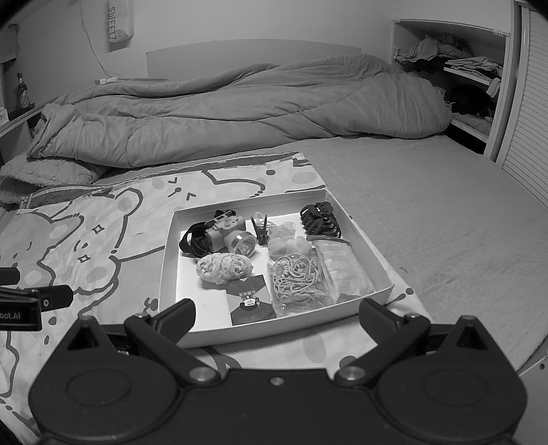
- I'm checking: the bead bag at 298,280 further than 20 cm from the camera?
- yes
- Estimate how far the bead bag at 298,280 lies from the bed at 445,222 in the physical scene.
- The segment joining the bed at 445,222 and the bead bag at 298,280 has a length of 42.0 cm.
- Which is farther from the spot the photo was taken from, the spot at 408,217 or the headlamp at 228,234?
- Of the two, the spot at 408,217 and the headlamp at 228,234, the farther is the spot at 408,217.
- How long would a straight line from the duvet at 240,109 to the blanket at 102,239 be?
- From the duvet at 240,109 to the blanket at 102,239 it is 60.5 cm.
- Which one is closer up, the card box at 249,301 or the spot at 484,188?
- Between the card box at 249,301 and the spot at 484,188, the one that comes first in depth is the card box at 249,301.
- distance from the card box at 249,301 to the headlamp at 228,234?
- distance from the card box at 249,301 to the headlamp at 228,234 is roughly 12.6 cm
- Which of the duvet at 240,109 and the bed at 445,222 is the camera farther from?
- Of the duvet at 240,109 and the bed at 445,222, the more remote from the camera is the duvet.
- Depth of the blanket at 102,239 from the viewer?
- The camera sees the blanket at 102,239 at a depth of 47.2 cm.
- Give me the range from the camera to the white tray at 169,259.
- The white tray at 169,259 appears at a camera distance of 39.1 cm.
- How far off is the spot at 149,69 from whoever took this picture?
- From the look of it, the spot at 149,69 is 94.6 cm from the camera.
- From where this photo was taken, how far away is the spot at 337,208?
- The spot at 337,208 has a depth from the camera of 47.3 cm.
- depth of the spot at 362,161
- From where the picture was taken, the spot at 362,161 is about 76.2 cm away.
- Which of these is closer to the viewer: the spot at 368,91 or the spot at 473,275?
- Looking at the spot at 368,91 and the spot at 473,275, the camera sits closer to the spot at 473,275.
